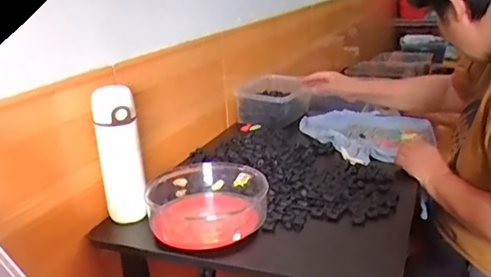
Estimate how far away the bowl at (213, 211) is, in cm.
83.0
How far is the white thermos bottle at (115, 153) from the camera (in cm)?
79.6
